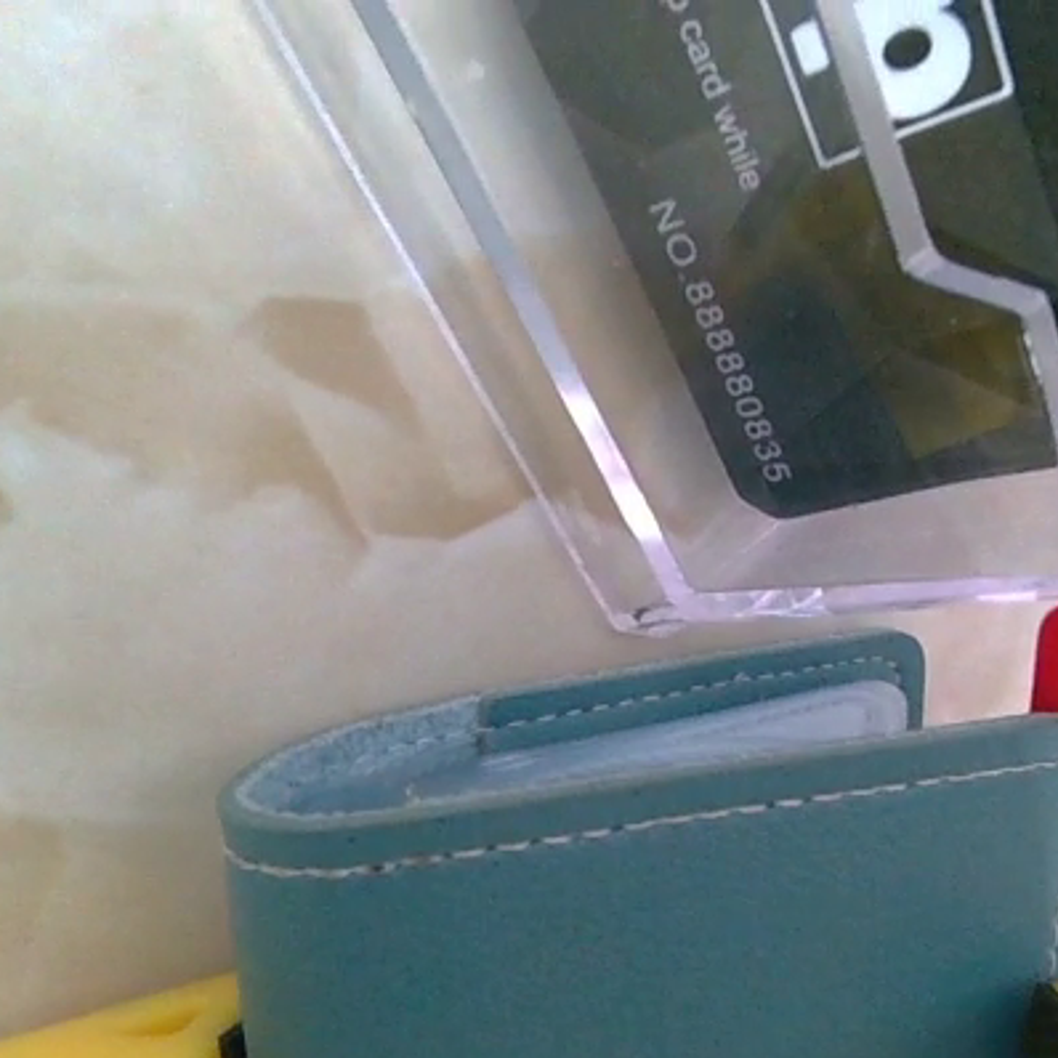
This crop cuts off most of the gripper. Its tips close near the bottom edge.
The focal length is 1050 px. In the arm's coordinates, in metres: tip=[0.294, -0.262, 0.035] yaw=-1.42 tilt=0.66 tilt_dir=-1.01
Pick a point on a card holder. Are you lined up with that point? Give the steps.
Card holder: at (634, 907)
Where the gripper would land if lowered vertically: (674, 1028)
Offset right in the picture: about -0.013 m
Offset up in the picture: about 0.020 m
Picture right, in the arm's axes = (cos(yaw), sin(yaw)) = (cos(-1.42), sin(-1.42)) = (0.150, -0.989)
Picture up, in the arm's axes = (-sin(yaw), cos(yaw)) = (0.989, 0.150)
Move = offset right * picture right + offset up * picture up = -0.013 * (0.150, -0.989) + 0.020 * (0.989, 0.150) = (0.018, 0.016) m
Target = tip + move = (0.294, -0.262) + (0.018, 0.016) = (0.312, -0.246) m
Distance to move = sqrt(0.018^2 + 0.016^2) = 0.024 m
Lined up (within 0.02 m)? 0.024 >= 0.02, so no
